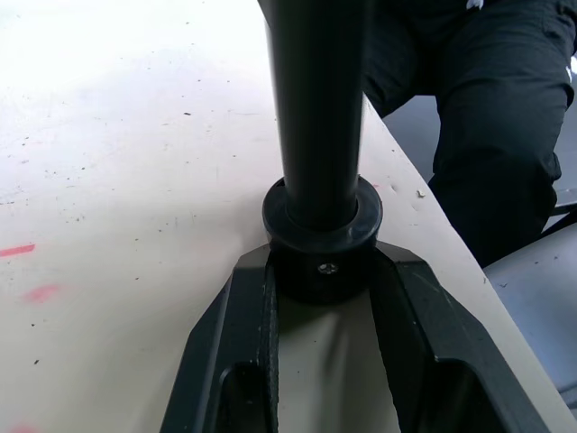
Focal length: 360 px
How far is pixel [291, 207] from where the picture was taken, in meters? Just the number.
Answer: 0.078
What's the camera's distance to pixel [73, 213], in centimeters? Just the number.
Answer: 11.2
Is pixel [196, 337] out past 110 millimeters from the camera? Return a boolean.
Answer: False
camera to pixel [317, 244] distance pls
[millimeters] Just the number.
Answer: 76
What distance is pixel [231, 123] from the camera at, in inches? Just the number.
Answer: 5.5
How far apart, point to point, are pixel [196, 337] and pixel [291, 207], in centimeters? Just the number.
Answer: 3.3
